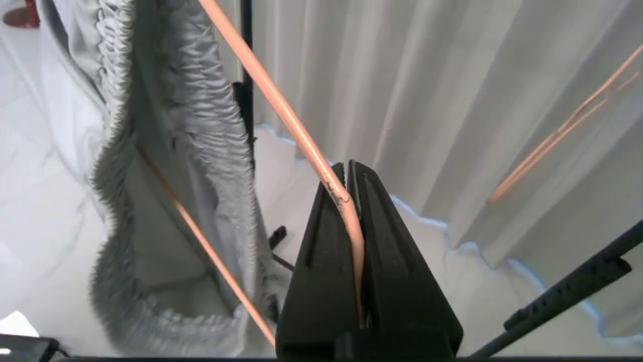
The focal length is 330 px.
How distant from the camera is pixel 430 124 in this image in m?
1.218

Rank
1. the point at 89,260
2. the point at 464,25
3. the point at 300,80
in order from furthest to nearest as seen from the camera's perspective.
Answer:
the point at 300,80 > the point at 89,260 > the point at 464,25

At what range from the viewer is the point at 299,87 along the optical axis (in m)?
1.430

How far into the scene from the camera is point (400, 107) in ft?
3.956

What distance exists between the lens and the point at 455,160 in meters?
1.219

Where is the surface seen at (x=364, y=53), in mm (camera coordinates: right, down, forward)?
(169, -475, 1209)

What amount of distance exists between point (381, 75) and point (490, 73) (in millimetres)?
377

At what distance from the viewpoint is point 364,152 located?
147.4cm

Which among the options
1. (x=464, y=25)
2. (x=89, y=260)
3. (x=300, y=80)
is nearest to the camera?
(x=464, y=25)

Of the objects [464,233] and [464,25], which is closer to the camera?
[464,25]

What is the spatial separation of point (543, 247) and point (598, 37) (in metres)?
0.742

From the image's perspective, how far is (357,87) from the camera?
1.313 metres

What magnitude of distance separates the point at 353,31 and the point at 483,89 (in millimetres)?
504

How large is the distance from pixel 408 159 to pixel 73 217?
137.5 centimetres

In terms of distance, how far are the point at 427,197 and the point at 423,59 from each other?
1.880ft

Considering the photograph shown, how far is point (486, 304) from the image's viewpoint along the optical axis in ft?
3.975

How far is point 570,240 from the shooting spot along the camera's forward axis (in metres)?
1.113

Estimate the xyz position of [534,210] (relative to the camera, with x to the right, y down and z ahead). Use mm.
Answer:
(735, 101, 1093)

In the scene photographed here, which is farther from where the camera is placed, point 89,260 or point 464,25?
point 89,260

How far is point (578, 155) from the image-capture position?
0.947 meters

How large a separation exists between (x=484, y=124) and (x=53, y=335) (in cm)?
153.7

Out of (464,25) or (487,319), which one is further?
(487,319)

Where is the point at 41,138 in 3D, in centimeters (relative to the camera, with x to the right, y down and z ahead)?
(-134.4, -20.7, 155.5)
